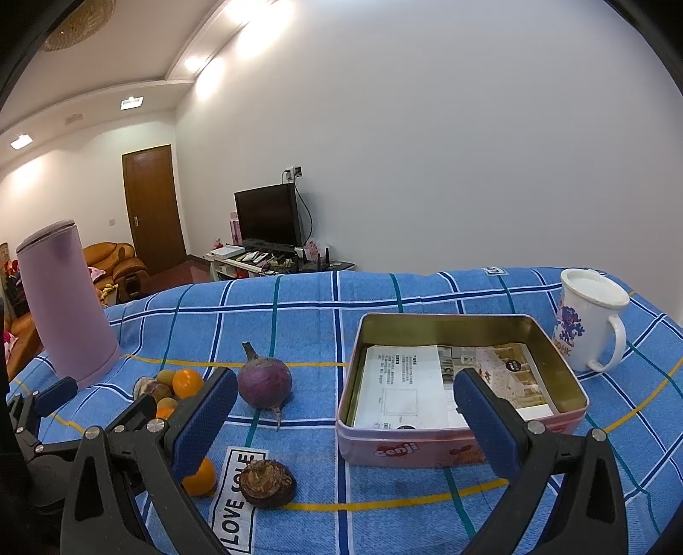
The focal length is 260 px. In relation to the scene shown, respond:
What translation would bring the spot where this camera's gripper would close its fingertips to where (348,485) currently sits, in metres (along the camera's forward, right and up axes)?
(0.021, 0.001, -0.099)

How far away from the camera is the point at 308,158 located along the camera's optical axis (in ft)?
5.20

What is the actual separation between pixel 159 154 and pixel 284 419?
475.8 cm

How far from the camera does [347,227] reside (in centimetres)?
158.9

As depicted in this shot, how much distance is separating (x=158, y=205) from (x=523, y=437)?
4.72 metres

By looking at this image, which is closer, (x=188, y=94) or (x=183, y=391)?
(x=183, y=391)

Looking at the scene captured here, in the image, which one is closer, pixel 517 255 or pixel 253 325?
pixel 253 325

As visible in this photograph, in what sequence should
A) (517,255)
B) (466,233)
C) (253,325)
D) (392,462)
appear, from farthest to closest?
(466,233) > (517,255) > (253,325) > (392,462)

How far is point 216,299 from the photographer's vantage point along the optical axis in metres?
0.34

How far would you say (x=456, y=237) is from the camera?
1176mm

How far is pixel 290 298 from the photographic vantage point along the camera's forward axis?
0.33m

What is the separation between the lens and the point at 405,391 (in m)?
0.23

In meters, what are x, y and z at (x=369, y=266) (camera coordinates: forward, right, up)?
(1.584, 0.149, 0.171)

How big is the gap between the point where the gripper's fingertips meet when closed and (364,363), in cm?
14.9

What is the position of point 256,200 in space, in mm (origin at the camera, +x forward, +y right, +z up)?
(1865, -687, 729)

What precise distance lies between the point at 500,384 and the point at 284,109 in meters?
2.07

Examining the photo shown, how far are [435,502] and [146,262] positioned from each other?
15.232 feet

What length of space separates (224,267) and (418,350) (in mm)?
2239

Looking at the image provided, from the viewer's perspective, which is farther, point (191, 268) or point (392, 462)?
point (191, 268)

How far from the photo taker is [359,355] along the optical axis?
26.9 cm

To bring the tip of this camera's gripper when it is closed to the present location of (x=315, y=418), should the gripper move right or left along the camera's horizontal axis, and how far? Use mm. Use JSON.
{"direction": "left", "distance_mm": 27}

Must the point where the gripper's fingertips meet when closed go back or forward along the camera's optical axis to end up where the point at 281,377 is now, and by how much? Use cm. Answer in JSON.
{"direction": "forward", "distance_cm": 9.0}

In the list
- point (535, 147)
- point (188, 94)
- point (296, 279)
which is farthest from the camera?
point (188, 94)

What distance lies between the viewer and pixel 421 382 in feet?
0.79

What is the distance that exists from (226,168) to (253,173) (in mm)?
558

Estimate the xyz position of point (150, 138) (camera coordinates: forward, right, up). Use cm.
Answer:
(280.2, -316.9, 252.7)

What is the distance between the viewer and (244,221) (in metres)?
2.07
